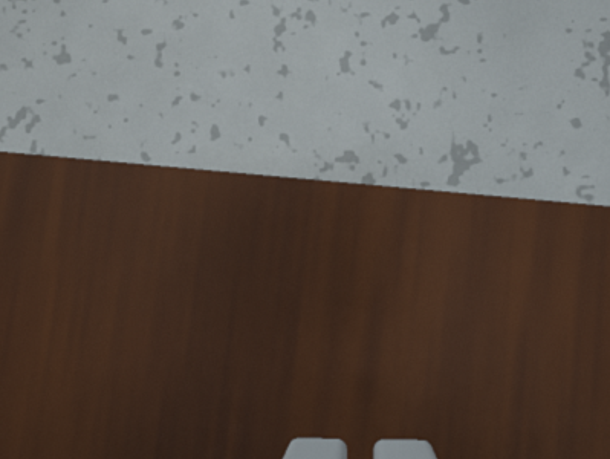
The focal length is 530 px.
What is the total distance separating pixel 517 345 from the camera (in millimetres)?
129

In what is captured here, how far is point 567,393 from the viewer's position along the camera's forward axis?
127 millimetres

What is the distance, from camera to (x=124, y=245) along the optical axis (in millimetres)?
144

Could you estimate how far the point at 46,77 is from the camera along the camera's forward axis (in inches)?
5.98

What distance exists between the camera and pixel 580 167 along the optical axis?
13.2cm

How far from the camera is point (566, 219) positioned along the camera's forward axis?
131mm

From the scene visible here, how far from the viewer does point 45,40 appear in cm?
15.3

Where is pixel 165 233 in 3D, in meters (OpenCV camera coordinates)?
(-0.036, 0.001, 0.143)

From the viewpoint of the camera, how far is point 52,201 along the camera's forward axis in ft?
0.486

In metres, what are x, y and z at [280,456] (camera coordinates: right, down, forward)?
(-0.006, 0.058, 0.134)

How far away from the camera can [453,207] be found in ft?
0.441

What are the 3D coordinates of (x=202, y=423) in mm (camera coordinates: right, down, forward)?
(-26, 50, 138)
